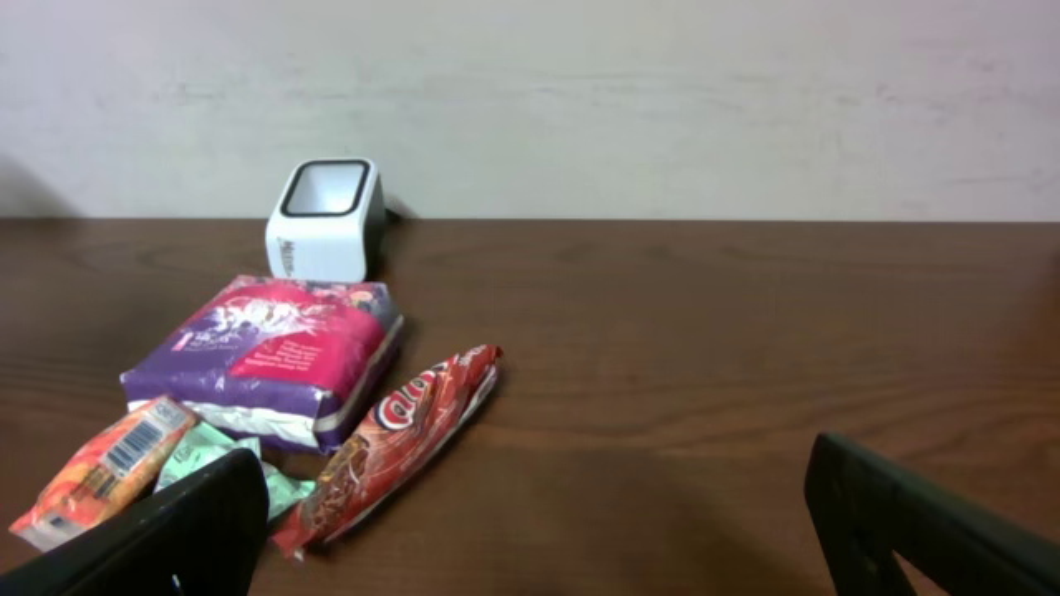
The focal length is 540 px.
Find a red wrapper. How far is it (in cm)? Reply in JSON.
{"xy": [409, 422], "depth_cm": 29.6}
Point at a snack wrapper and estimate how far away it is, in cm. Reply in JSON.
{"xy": [101, 480], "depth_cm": 25.6}
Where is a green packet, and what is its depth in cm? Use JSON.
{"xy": [204, 444], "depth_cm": 28.4}
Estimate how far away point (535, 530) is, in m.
0.273
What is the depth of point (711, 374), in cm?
37.2
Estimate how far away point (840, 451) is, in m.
0.085
